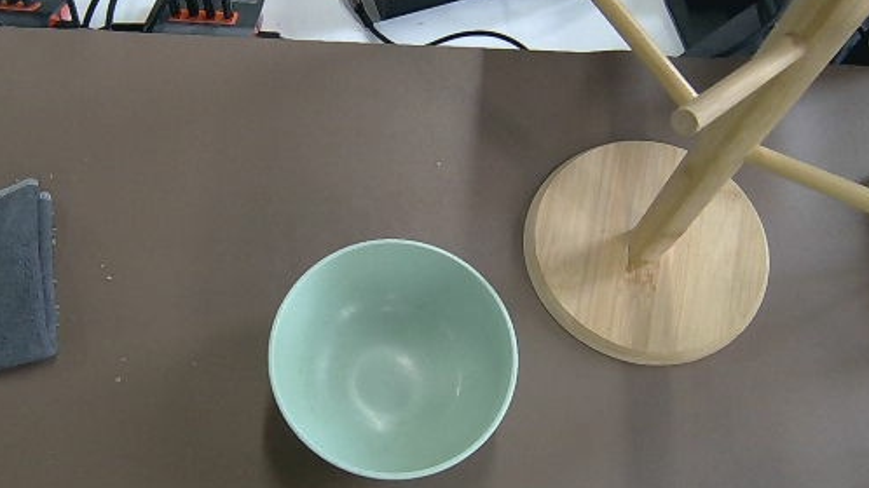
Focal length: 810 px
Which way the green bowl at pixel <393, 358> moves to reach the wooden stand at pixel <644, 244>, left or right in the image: right.
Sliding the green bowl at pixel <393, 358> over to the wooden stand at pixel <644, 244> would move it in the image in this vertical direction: up.
